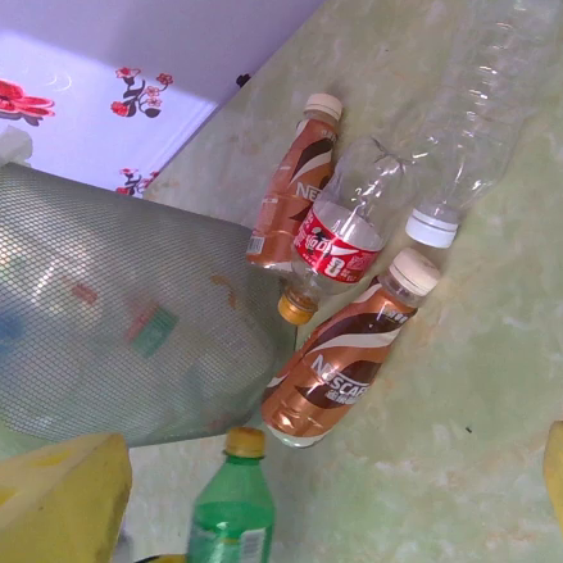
Best lateral move for the gripper to line up with the green bottle: left.
The move from the green bottle at (234,518) to the bin at (80,321) in camera left/right, up/down and forward/back is 10.6 cm left, 14.0 cm up and 0.4 cm back.
